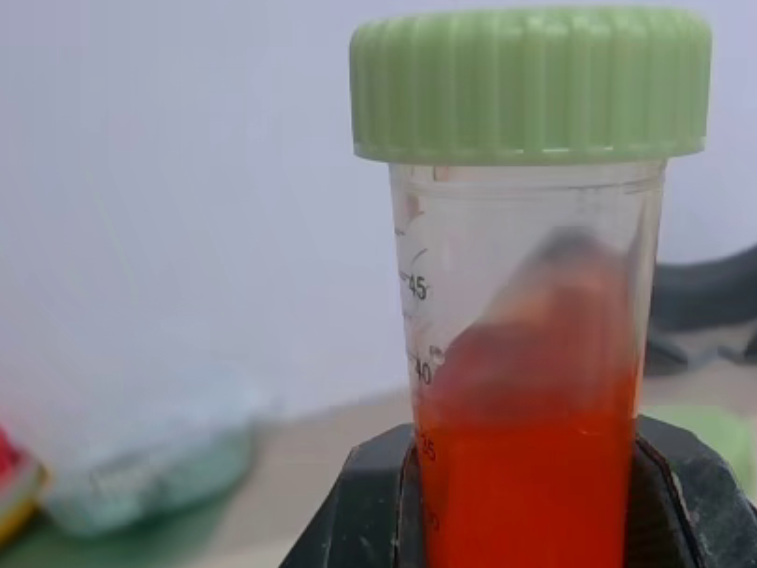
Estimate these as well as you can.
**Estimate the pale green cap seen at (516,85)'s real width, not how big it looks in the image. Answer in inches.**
0.5 in.

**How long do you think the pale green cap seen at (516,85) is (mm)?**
32 mm.

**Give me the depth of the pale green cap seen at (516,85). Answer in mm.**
60 mm.

